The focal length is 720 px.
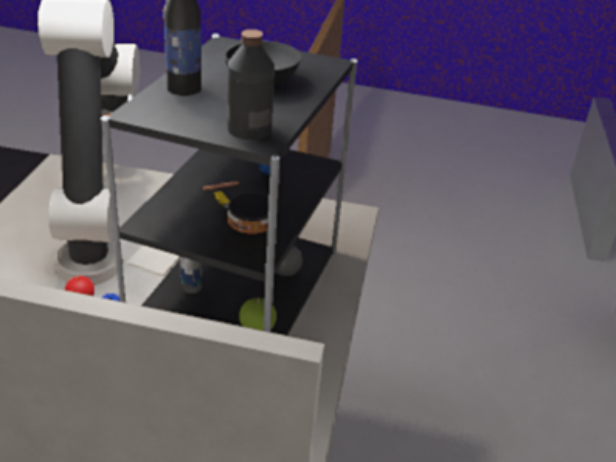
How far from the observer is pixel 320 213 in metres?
1.746

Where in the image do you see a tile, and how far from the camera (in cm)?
(152, 261), 154.1 cm

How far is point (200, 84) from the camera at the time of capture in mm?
1205

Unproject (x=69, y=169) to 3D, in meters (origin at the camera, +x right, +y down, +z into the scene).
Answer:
(-0.467, -0.119, 1.376)

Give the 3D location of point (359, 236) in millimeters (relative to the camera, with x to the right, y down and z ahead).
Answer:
(117, 12, 1680)

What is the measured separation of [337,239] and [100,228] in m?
0.515

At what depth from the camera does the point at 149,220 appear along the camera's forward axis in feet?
4.168

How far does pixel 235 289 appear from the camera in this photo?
1.475 m

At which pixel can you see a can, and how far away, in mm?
[249, 213], 1250 mm

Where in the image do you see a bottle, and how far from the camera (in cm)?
(182, 30), 112.4 cm

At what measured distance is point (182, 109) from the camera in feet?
3.778

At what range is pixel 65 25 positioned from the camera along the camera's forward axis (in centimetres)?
126.9

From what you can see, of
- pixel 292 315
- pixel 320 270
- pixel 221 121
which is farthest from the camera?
pixel 320 270

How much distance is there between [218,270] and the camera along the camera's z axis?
1.518 meters

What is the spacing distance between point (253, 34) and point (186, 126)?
18.5 cm

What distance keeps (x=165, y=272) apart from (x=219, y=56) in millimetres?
474

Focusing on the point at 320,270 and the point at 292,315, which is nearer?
the point at 292,315

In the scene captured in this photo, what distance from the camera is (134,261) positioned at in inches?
60.48

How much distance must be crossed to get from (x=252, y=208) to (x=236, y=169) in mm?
194

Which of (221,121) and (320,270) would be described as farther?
(320,270)
